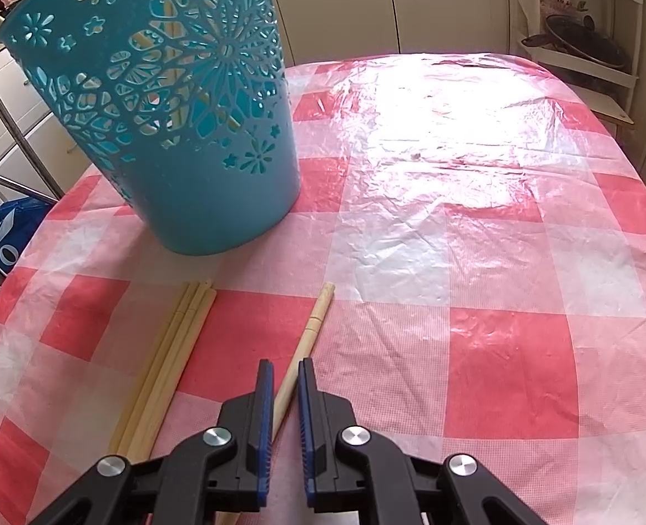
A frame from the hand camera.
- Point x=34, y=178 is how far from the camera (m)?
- 0.756 m.
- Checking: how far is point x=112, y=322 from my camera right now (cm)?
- 15.2 cm.
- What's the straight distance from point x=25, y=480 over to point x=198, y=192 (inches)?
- 6.8 in.
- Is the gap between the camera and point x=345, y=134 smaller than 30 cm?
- Yes.
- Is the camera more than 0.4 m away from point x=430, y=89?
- No.
